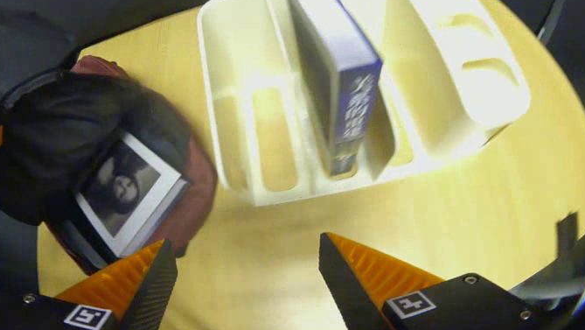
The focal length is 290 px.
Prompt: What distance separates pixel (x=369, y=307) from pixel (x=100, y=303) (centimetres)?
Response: Close to 9.7 centimetres.

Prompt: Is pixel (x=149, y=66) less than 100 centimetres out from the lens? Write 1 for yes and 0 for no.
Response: 1

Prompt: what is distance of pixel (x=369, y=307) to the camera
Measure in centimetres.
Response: Depth: 8.7 centimetres.

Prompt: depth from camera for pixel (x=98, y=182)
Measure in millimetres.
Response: Maybe 323 millimetres.

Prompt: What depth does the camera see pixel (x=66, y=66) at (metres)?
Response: Maybe 0.520 metres.

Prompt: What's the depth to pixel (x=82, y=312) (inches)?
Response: I'd estimate 2.4 inches.

